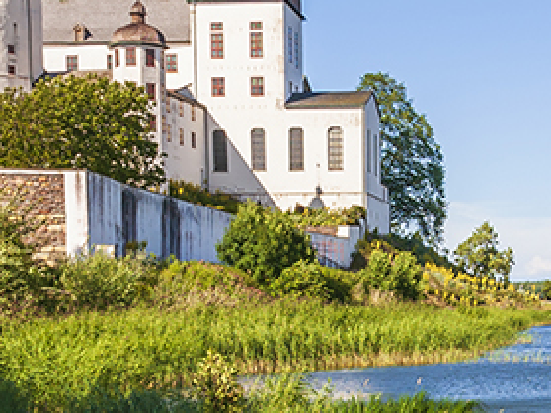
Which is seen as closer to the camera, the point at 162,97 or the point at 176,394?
the point at 176,394

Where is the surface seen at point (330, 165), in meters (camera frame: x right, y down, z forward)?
(3.18, -2.39, 74.86)

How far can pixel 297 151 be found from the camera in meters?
75.5

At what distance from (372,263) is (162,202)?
575 inches

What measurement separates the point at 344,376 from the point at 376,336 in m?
4.46

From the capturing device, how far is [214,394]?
50.9 ft

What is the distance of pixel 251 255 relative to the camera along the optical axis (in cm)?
4933

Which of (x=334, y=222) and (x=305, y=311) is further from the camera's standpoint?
(x=334, y=222)

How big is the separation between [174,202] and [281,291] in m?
5.10

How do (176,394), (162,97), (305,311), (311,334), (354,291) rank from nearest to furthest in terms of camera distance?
(176,394) → (311,334) → (305,311) → (354,291) → (162,97)

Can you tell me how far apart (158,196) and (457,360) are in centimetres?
1291

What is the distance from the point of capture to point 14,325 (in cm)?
2380

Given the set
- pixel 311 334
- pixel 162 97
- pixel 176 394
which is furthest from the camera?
pixel 162 97

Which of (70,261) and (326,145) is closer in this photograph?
(70,261)

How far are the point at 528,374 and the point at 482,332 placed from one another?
35.5 feet

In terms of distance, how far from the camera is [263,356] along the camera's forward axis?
28257mm

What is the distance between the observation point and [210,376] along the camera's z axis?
15.6 metres

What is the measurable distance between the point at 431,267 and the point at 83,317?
1744 inches

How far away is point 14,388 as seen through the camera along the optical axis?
52.2 feet

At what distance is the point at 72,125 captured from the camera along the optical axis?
51.1 m

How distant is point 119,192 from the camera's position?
40.3 meters

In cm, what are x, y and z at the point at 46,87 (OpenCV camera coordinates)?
(-932, -482, 5251)

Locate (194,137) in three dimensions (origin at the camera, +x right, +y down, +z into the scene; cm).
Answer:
(-463, -395, 7398)
